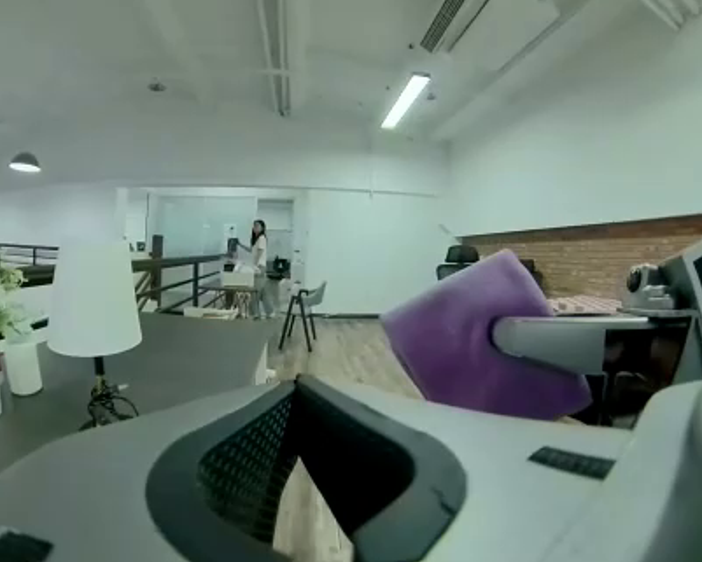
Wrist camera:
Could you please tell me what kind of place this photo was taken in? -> An indoor office-like space
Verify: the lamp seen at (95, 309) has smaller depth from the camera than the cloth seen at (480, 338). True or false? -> false
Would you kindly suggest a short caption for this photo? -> Robot gripper holding a purple cloth indoors
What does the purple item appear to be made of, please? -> Soft fabric
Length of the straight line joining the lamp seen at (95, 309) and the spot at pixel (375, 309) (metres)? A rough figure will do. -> around 4.4 m
